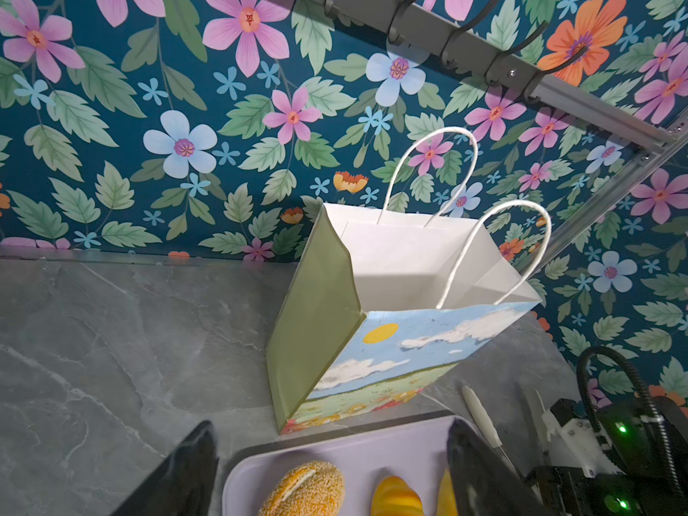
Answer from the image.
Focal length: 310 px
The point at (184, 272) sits 48.4 cm from the camera.
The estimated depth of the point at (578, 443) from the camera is 41.8 cm.
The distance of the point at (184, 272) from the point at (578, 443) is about 61.1 cm.
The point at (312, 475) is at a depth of 33.4 cm.
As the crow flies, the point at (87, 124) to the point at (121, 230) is 15.5 cm.
